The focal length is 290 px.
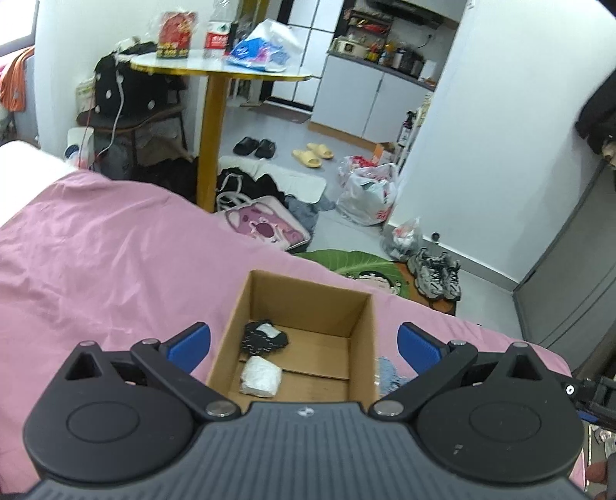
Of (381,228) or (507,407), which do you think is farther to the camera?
(381,228)

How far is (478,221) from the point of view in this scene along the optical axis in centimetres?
124.0

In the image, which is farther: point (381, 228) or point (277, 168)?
point (277, 168)

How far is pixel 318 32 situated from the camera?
84.98 inches

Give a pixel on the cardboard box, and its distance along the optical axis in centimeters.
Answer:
[348,307], 34.6 centimeters

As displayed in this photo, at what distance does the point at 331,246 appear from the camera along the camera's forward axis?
1259 mm

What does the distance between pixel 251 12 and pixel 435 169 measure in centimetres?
248.0

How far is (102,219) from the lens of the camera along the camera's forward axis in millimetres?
428

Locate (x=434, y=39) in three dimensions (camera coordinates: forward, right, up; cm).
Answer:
(182.4, 117.3, 195.9)

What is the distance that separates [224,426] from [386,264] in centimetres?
124.6

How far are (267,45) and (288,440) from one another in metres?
0.748

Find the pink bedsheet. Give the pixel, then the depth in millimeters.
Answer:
(96, 246), 389 millimeters

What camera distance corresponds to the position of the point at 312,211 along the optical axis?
139.9cm

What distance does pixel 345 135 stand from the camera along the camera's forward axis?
2.295m

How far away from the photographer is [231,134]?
1.955m

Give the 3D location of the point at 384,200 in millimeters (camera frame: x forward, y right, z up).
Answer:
(1278, 369, 260)

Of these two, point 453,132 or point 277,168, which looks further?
point 277,168

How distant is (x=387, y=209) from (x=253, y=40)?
992 millimetres

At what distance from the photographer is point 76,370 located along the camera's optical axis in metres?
0.066
